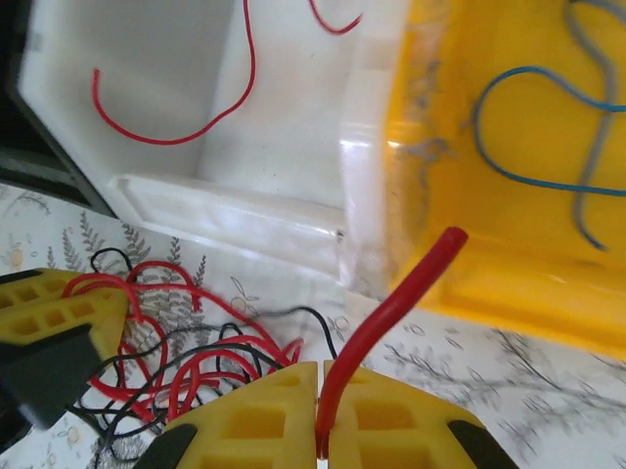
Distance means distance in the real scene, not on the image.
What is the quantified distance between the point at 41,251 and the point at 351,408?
254mm

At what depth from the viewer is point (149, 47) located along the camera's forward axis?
0.144 m

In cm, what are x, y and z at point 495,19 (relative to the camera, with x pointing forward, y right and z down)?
(13.0, 6.2, -7.4)

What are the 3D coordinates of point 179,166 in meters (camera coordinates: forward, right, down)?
(0.175, -0.063, -0.031)

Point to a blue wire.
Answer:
[502,76]

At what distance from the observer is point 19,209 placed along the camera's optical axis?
255 millimetres

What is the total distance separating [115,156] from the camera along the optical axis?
143 mm

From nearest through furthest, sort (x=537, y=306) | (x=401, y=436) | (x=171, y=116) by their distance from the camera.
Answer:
(x=401, y=436), (x=537, y=306), (x=171, y=116)

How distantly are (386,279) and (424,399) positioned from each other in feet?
0.142

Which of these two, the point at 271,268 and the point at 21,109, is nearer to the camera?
the point at 21,109

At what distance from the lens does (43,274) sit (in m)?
0.188

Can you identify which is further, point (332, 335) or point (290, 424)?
point (332, 335)

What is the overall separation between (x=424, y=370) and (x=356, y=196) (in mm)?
88

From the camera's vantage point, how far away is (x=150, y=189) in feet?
0.473

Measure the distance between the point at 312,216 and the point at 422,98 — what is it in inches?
2.17

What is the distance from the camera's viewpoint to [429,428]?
0.201 feet

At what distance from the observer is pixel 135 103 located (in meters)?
0.144

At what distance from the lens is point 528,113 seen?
0.423 feet
